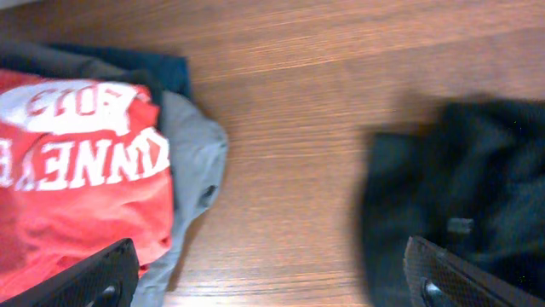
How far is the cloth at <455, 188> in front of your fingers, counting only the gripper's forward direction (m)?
0.175 meters
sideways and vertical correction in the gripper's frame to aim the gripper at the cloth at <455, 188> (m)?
right: 0.194 meters; down: 0.089 meters
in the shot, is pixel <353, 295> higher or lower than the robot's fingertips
lower
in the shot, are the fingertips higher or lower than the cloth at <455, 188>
lower
